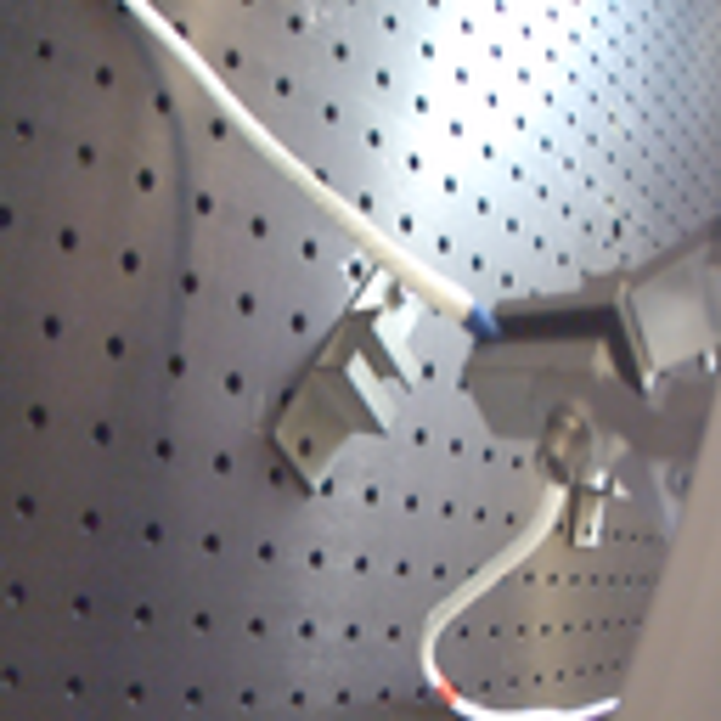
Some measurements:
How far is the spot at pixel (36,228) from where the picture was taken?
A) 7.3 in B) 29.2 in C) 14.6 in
A
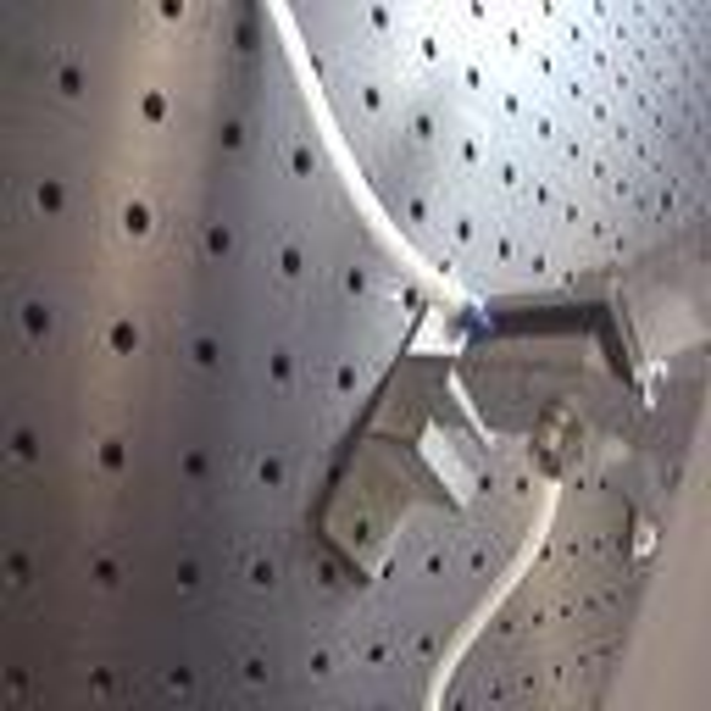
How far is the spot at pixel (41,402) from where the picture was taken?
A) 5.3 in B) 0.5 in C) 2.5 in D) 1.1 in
A
